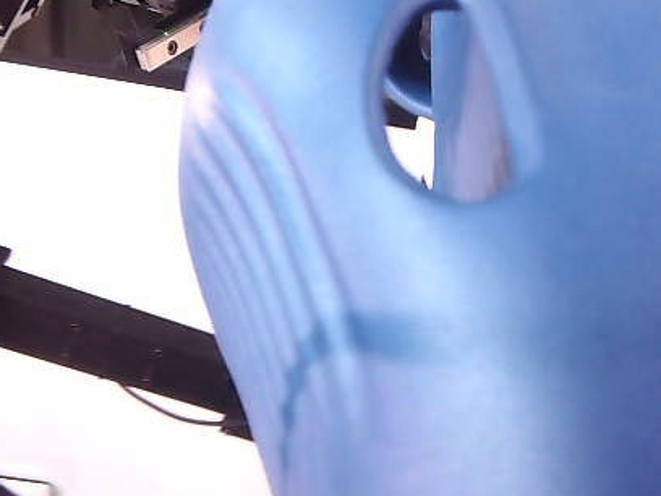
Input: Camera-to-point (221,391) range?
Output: 550 millimeters
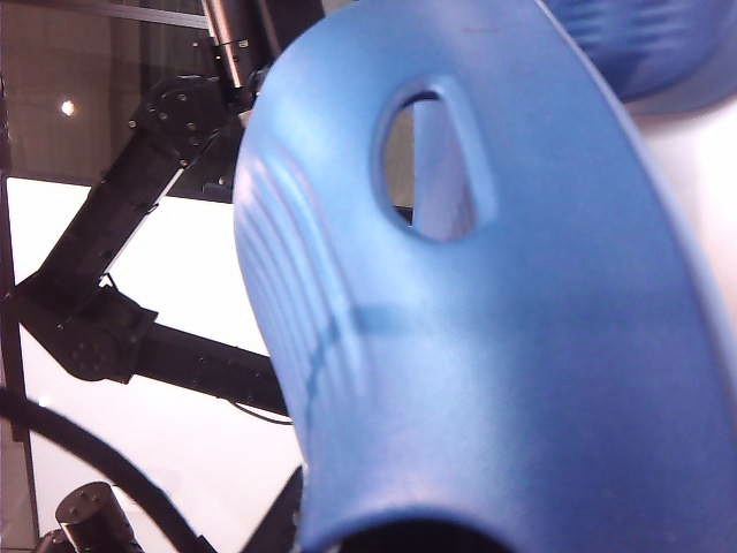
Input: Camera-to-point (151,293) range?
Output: 1110 millimeters
